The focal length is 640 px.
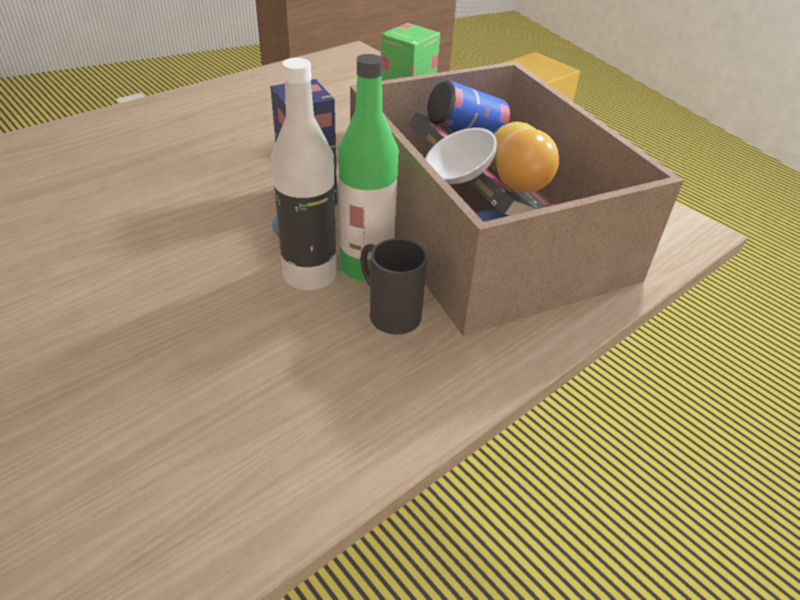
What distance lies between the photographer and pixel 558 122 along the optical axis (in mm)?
1006

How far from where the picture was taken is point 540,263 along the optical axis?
80.5 cm

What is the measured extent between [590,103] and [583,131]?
2778mm

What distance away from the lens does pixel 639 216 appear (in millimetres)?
830

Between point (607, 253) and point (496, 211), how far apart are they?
164mm

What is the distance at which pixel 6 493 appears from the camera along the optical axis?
2.103 feet

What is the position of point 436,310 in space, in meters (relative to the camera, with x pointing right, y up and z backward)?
(0.049, -0.014, -0.869)

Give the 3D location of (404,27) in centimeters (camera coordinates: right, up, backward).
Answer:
(0.8, 46.1, -109.0)

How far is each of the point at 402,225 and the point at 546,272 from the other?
22.5cm

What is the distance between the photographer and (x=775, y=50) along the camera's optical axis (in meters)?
2.986

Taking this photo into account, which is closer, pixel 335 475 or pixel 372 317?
pixel 335 475

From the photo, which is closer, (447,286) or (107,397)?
(107,397)

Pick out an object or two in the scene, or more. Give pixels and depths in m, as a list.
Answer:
- bowl (463,154): 0.916 m
- mug (395,288): 0.778 m

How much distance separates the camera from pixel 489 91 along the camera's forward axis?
1.088 metres

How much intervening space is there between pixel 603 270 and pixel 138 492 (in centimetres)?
62.9

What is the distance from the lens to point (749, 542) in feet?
5.339

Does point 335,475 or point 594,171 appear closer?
point 335,475

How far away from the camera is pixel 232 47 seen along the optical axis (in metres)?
3.853
